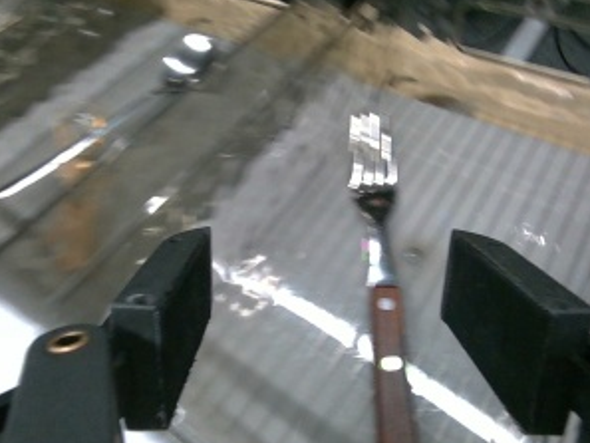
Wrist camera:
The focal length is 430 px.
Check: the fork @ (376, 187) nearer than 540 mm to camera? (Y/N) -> Y
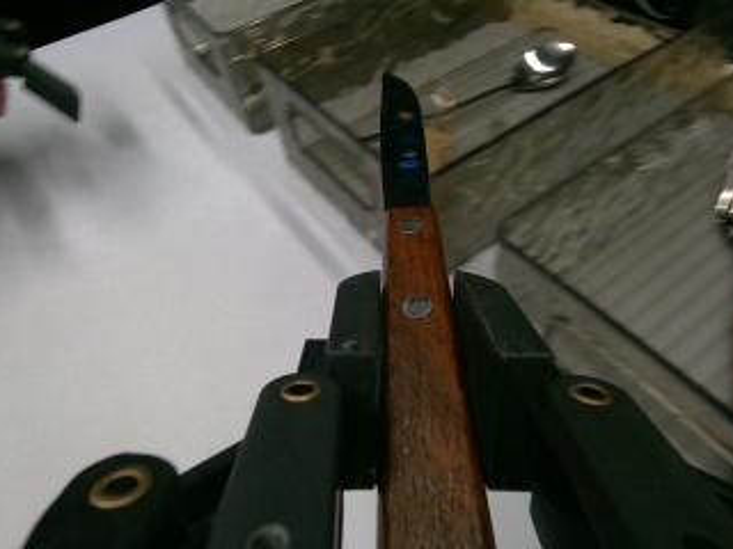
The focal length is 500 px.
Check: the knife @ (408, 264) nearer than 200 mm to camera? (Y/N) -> Y
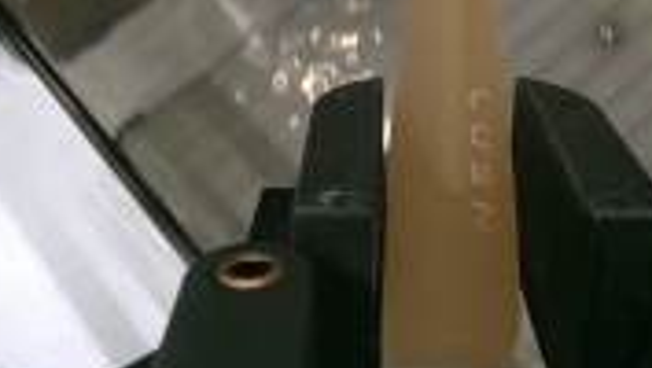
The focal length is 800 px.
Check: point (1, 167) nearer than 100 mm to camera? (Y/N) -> N
